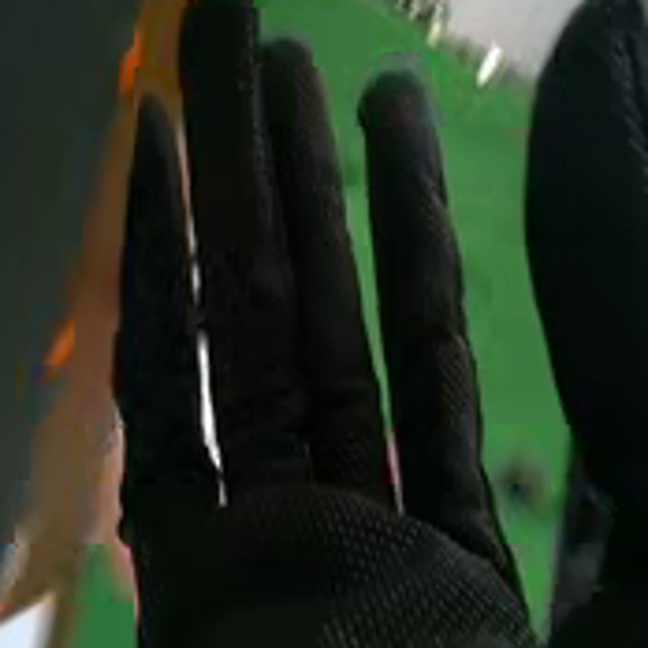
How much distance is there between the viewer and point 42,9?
0.248 m

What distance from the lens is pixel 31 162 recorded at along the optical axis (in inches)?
10.30

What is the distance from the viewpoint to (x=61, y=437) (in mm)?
358

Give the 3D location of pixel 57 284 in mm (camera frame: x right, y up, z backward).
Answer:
(-202, 17, -313)

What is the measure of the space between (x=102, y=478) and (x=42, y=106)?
267 mm

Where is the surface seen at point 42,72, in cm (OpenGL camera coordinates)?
(-17.7, 8.9, -25.7)

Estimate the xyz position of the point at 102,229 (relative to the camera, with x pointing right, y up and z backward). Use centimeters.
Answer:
(-19.6, 4.7, -36.5)

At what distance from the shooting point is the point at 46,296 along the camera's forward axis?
302mm

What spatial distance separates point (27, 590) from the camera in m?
0.344

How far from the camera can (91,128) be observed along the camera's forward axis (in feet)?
1.047

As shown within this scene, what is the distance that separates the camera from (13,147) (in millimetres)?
244

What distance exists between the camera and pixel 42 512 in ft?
1.141

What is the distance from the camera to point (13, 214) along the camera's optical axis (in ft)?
0.834
